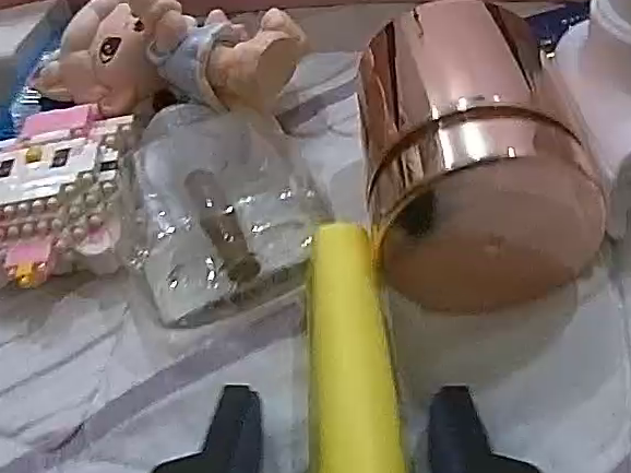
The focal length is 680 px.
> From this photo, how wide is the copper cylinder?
4.0 centimetres.
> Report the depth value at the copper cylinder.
11.4 centimetres.
